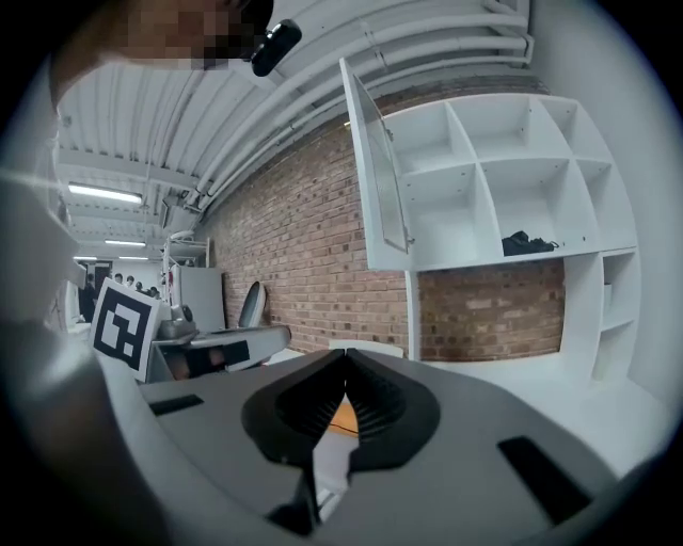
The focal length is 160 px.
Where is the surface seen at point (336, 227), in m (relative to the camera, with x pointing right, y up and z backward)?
(-0.053, 0.265, -0.979)

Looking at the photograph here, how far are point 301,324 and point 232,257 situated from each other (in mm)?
1274

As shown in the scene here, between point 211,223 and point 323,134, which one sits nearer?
point 323,134

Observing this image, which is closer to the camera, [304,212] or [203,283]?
[304,212]

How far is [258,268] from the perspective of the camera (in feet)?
4.510

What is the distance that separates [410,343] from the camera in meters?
0.475

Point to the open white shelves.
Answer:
[512, 176]

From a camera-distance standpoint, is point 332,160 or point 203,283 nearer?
point 332,160

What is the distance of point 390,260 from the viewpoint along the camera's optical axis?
28.3 cm

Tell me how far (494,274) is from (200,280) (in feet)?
8.092

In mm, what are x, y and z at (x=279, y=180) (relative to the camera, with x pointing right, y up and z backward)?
(-597, 808, -1284)

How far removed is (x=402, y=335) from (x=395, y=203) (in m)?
0.667

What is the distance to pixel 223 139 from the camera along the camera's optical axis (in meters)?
1.251

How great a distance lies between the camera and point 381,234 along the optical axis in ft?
0.844

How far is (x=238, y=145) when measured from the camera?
118.3 cm

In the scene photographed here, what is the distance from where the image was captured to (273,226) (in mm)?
1280

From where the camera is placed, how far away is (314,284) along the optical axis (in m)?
1.056

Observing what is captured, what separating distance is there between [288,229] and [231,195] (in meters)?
1.430
